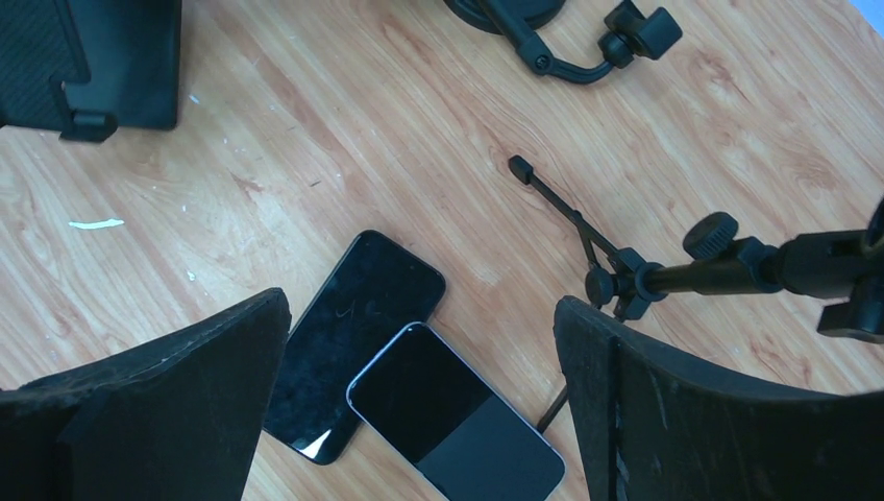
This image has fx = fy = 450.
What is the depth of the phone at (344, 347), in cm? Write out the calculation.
Real span ≈ 14.6 cm
Edge pixels: (284, 442), (407, 250)
Span in pixels = √((407 - 284)² + (442 - 250)²) = 228 px
Depth = focal length × real span / span in pixels = 450 × 14.6 / 228 = 28.8 cm
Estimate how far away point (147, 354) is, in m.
0.091
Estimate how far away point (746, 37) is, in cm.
37.4
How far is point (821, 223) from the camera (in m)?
0.357
